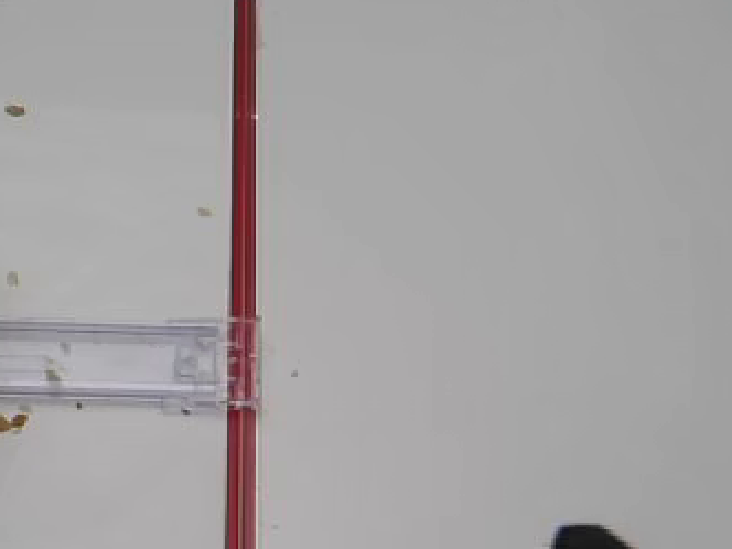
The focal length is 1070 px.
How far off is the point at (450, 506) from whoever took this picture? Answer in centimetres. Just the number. 38.0
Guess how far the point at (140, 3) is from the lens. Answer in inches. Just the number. 21.0
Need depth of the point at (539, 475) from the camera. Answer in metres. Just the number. 0.393
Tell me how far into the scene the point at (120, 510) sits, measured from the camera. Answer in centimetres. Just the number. 36.1
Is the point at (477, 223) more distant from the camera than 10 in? Yes
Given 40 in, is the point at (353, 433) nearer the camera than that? Yes
